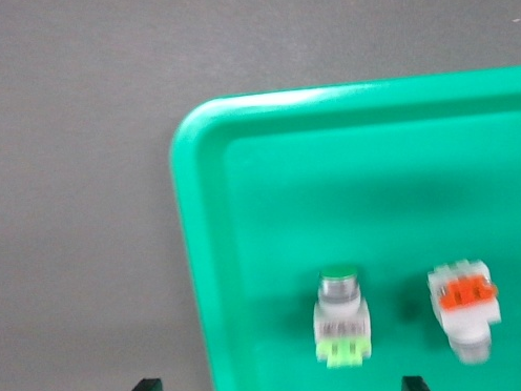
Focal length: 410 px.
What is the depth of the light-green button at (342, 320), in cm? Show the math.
Physical size ≈ 3.7 cm
Opposite edges: (313, 322), (369, 319)
Size in pixels = √((369 − 313)² + (322 − 319)²) = 56 px
Distance = focal length × physical size / size in pixels = 410 × 3.7 / 56 = 27.1 cm
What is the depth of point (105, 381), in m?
0.314
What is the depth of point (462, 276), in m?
0.258
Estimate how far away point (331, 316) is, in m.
0.264
